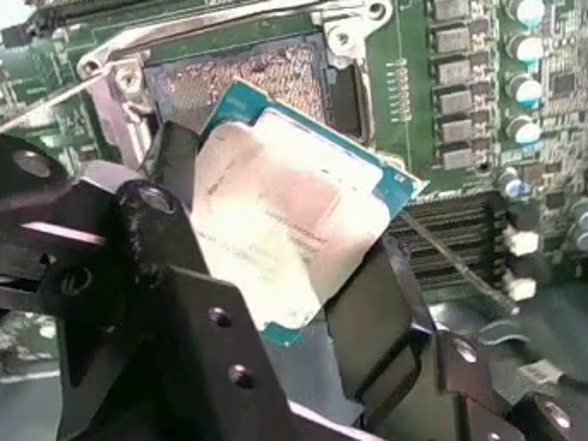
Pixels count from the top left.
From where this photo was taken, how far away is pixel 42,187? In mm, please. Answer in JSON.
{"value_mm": 100}

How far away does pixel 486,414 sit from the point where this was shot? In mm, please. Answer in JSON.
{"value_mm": 104}

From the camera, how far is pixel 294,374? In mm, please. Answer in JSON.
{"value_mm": 259}

